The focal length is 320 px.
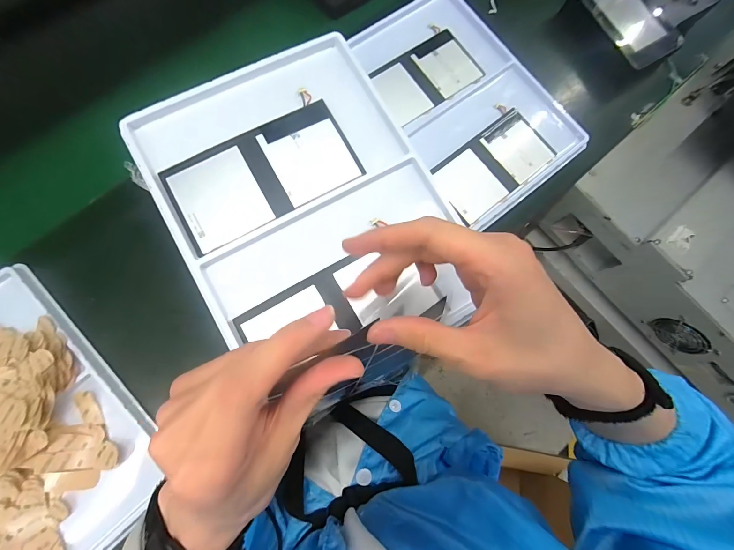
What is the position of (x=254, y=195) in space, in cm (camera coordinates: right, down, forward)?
(-10.7, -7.6, 30.2)

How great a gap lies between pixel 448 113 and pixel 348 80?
179 mm

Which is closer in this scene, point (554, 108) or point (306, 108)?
point (306, 108)

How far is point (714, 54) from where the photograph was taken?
22.00 inches

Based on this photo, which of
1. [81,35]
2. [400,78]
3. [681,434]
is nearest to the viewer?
[681,434]

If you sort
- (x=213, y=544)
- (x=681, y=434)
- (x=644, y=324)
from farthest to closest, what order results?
(x=644, y=324) → (x=681, y=434) → (x=213, y=544)

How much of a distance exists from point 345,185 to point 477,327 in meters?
0.199

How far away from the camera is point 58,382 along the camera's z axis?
34.7 cm

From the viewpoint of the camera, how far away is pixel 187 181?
297 millimetres

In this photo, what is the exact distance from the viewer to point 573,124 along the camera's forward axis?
45.0 cm

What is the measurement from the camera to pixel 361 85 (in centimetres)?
33.2

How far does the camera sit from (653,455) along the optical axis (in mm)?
244

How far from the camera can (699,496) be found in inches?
9.06

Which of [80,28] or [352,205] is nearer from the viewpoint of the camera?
[352,205]

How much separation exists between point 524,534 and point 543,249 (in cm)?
55.8

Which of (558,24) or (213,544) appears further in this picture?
(558,24)

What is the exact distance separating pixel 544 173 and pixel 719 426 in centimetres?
32.2

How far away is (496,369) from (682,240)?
1.744ft

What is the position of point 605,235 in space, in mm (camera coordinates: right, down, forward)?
(405, -67, 538)

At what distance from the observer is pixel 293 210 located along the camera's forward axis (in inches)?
11.81

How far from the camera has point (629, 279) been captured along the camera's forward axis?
1.825 feet

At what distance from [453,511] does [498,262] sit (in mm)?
244

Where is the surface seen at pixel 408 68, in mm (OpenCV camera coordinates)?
(60, -296, 453)
